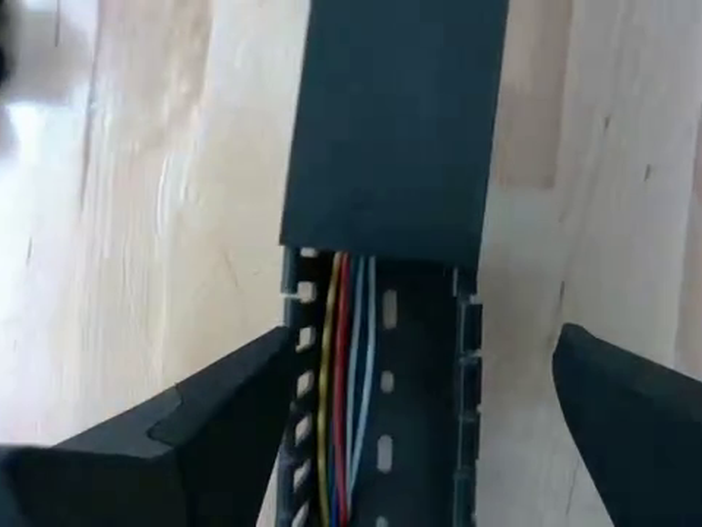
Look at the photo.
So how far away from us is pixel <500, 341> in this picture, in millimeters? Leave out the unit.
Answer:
166
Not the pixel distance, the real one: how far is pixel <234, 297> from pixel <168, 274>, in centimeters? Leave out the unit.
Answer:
2.8
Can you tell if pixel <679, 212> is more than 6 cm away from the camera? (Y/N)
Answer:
Y
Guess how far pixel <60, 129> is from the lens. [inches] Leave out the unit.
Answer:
7.9
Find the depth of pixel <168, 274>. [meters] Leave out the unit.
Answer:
0.188
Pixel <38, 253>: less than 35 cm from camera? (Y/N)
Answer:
Y
